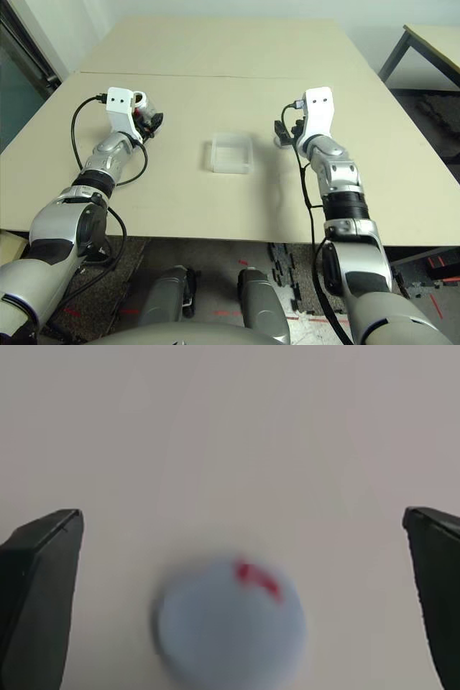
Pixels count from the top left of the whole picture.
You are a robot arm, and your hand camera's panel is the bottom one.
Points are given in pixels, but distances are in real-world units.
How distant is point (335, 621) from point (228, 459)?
0.08 metres

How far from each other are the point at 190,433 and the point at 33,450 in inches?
2.53

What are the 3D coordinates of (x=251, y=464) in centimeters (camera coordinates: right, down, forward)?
(0.8, -2.1, 22.4)

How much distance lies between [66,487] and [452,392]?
179 mm

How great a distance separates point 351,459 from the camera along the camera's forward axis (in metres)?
0.23

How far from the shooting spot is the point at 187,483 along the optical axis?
0.22 m

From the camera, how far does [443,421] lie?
0.25 meters

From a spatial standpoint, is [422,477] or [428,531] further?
[422,477]

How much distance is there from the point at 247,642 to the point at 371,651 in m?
0.04

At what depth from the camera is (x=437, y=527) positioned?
0.11 m

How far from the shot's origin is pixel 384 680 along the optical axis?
0.18 metres

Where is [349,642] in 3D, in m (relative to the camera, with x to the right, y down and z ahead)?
(0.038, 0.041, 0.186)

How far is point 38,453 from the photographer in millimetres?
219

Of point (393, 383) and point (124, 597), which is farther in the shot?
point (393, 383)

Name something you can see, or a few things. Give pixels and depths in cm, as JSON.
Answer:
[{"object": "round grey cap", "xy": [230, 625], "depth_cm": 18.4}]

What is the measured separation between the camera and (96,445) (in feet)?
0.73

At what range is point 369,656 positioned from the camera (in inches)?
7.23

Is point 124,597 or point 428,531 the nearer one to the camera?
point 428,531
